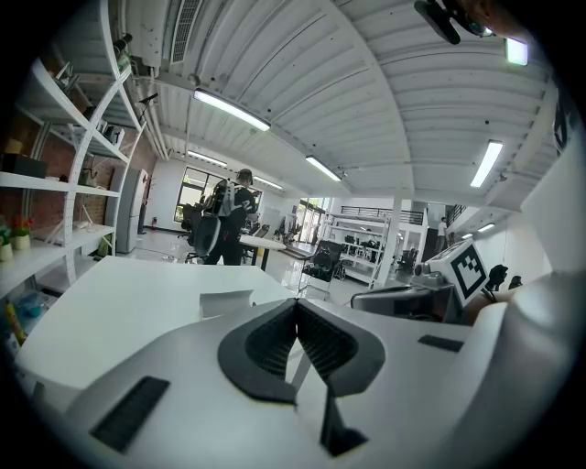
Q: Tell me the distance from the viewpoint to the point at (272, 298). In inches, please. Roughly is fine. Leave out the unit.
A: 20
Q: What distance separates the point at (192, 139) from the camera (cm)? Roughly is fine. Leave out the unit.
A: 269
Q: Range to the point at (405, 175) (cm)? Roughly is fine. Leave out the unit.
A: 261
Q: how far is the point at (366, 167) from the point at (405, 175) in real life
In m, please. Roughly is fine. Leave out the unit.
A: 1.00
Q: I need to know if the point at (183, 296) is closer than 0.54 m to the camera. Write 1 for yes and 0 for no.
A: 1
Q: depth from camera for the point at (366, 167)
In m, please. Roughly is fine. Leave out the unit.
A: 2.75
